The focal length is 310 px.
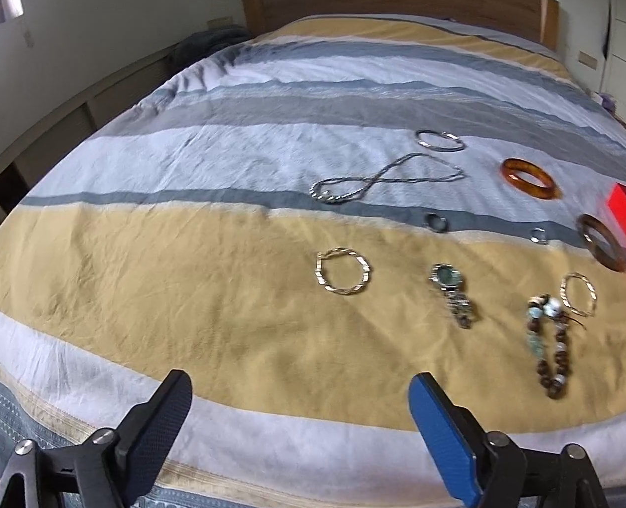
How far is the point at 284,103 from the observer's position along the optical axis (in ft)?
1.639

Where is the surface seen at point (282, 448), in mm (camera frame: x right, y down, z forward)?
(-15, 103, 139)

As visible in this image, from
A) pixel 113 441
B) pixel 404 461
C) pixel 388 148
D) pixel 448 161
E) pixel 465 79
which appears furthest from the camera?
pixel 465 79

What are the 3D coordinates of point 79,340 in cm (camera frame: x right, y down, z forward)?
(-18.7, 6.4, 18.7)

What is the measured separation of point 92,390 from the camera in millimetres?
159

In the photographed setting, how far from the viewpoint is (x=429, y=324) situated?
7.46 inches

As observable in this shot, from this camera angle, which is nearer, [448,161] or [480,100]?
[448,161]

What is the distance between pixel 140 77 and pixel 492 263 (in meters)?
1.784

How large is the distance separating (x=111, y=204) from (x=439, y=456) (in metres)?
0.390

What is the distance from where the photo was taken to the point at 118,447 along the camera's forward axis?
0.174 feet

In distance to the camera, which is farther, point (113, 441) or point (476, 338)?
point (476, 338)

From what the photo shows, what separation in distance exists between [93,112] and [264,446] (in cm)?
153.8

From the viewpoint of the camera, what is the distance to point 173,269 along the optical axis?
0.235 metres

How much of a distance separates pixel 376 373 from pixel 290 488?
8.5cm

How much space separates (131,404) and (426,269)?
23.0 centimetres

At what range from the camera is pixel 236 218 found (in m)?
0.272

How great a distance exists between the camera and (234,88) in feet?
1.998

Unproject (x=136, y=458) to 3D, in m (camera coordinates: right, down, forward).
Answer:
(-0.044, 0.049, 0.054)

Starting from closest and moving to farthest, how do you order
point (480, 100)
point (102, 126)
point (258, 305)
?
point (258, 305)
point (480, 100)
point (102, 126)

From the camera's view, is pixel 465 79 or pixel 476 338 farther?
pixel 465 79

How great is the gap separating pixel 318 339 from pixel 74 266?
0.845 feet

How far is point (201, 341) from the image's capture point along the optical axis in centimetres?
19.2

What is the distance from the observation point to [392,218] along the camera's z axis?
26.3 centimetres
